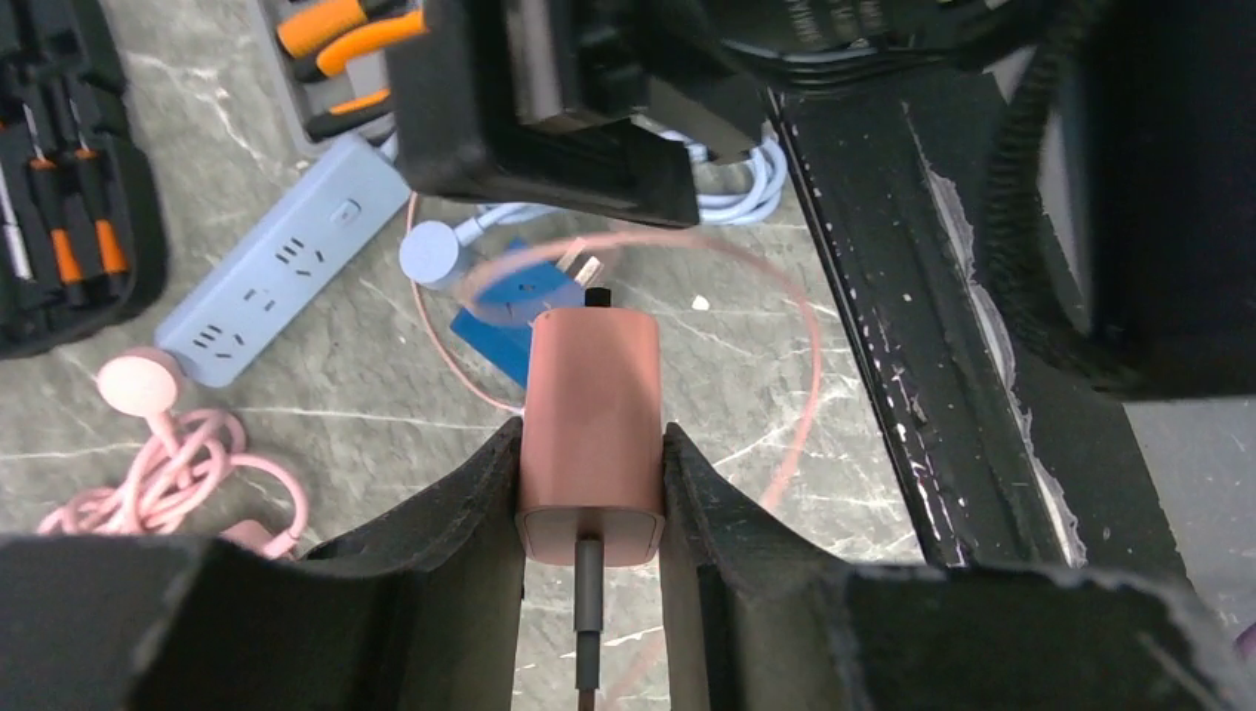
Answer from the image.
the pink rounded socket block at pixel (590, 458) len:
4.3 cm
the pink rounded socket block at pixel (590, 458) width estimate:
2.5 cm
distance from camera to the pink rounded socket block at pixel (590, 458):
11.2 cm
